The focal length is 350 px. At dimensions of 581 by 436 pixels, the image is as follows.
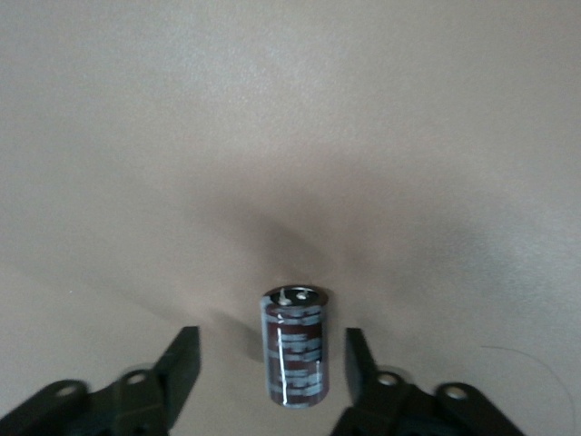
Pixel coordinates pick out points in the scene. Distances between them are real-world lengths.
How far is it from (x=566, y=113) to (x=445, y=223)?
67 mm

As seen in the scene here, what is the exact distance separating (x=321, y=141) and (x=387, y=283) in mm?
73

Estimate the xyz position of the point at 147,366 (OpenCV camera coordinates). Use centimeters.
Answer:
(-7.7, 7.7, 18.5)

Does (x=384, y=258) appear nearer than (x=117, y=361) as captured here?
Yes

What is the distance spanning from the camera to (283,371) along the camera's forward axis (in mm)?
151

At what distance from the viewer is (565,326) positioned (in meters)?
0.16

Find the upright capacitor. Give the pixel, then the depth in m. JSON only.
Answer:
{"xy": [296, 344], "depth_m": 0.148}

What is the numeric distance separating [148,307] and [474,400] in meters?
0.15

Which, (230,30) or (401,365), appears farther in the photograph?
(401,365)

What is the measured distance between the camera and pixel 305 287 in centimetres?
16.5

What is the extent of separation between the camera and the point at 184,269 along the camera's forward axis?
0.571 ft

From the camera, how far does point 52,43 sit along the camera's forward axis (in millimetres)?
159

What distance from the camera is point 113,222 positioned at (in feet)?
0.57

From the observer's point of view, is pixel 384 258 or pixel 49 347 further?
pixel 49 347

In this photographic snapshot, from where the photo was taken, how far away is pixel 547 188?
0.15 meters

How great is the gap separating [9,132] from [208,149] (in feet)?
0.32

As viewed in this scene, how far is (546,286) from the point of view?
0.16 m

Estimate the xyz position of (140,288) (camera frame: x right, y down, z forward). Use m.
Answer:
(-0.078, 0.034, 0.178)
